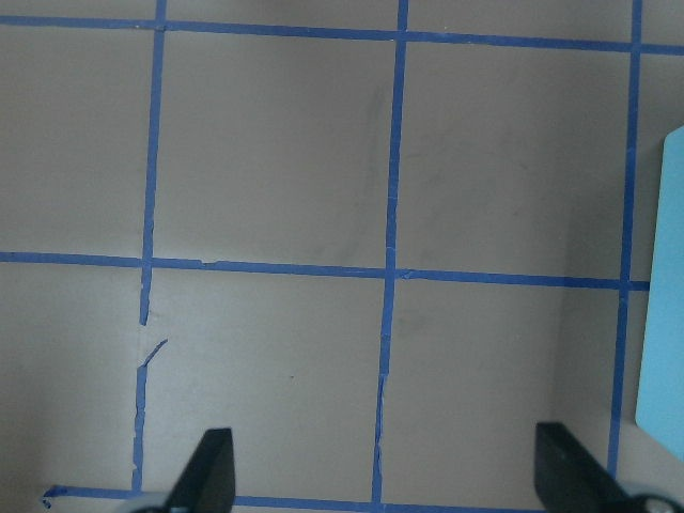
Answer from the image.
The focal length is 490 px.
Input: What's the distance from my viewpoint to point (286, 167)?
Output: 50.1 centimetres
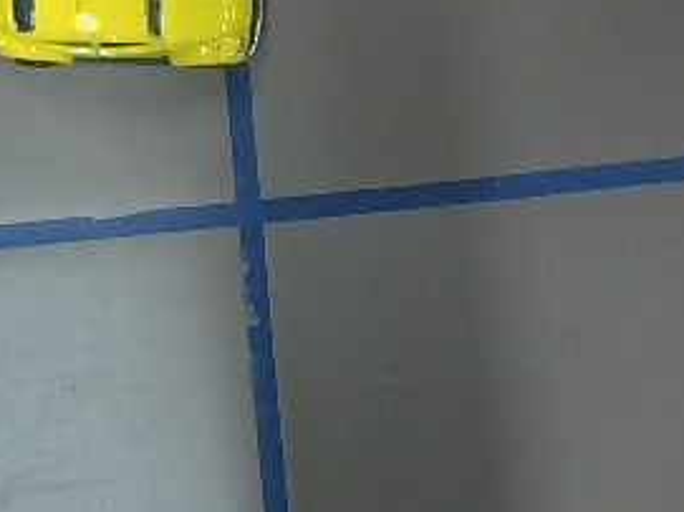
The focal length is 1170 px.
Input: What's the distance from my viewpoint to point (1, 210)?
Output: 46.8 centimetres
